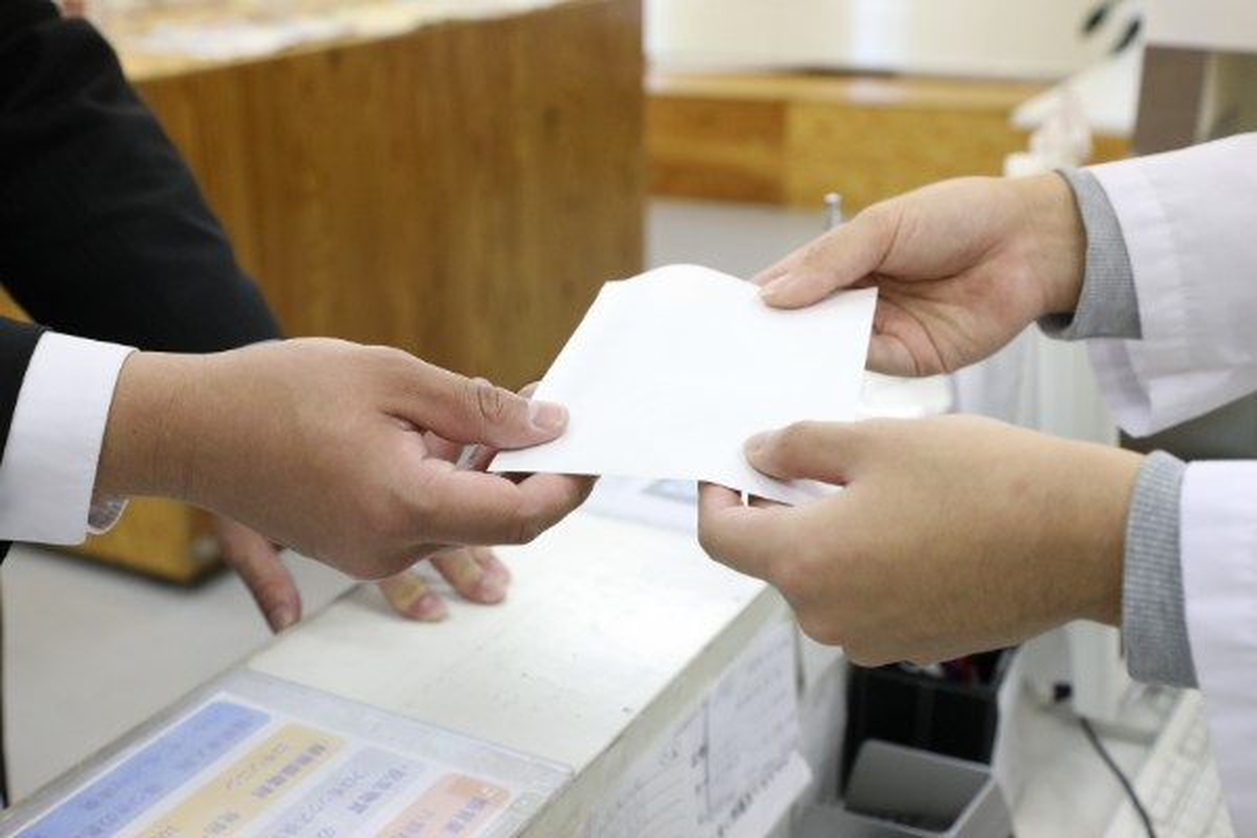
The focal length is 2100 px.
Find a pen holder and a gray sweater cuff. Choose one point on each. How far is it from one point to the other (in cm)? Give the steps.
Pen holder: pixel (927, 707), depth ≈ 96.3 cm
Gray sweater cuff: pixel (1155, 579), depth ≈ 69.4 cm
Offset in the image plane ≈ 8.7 cm
Depth offset = 96.3 - 69.4 = 26.9 cm
Total distance = √(offset in the image plane² + depth offset²) = √(8.7² + 26.9²) = 28.3 cm
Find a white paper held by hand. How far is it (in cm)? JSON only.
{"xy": [698, 380], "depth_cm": 80.2}
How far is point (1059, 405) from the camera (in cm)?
108.0
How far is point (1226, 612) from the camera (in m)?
0.685
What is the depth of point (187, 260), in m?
1.006
